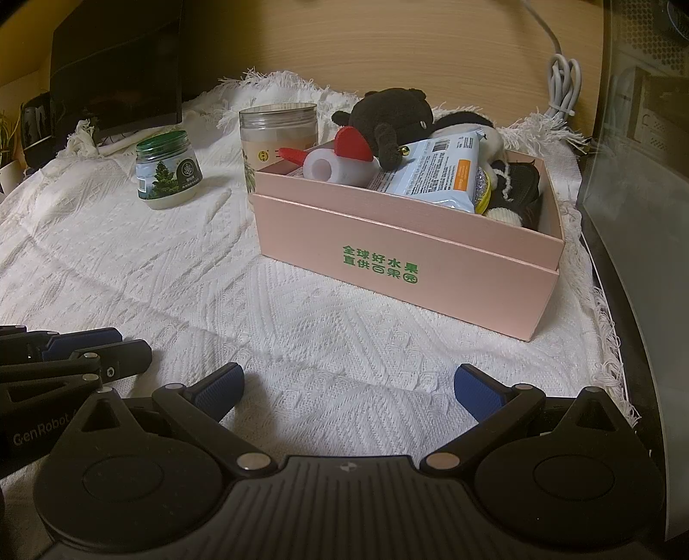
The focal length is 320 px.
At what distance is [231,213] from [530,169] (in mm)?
290

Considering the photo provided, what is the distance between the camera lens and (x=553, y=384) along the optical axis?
144mm

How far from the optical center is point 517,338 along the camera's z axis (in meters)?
0.17

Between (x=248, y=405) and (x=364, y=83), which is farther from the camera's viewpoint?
(x=364, y=83)

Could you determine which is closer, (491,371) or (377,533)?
(377,533)

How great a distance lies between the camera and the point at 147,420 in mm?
71

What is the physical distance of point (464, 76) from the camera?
32.6 cm

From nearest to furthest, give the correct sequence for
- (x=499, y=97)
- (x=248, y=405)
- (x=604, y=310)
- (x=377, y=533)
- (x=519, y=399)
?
(x=377, y=533) → (x=519, y=399) → (x=248, y=405) → (x=604, y=310) → (x=499, y=97)

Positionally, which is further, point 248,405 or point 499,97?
point 499,97

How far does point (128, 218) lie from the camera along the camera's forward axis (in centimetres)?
32.1

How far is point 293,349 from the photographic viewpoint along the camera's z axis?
0.17 m

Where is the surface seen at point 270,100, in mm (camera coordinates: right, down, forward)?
(-108, -272, 396)

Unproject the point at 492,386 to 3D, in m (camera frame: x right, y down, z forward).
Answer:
(0.051, 0.034, 0.100)

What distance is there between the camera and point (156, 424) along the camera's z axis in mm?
71

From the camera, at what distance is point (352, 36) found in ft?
1.14

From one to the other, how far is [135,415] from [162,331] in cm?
12.2

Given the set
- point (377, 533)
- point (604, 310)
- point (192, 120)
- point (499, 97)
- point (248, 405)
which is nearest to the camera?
point (377, 533)

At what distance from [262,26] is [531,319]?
551mm

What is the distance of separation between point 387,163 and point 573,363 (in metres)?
0.19

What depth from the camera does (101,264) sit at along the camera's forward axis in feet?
0.79

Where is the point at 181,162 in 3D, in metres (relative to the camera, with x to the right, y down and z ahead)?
(-0.189, -0.147, 0.313)

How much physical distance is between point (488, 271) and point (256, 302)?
0.458 ft

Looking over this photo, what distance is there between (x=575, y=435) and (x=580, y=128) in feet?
1.30
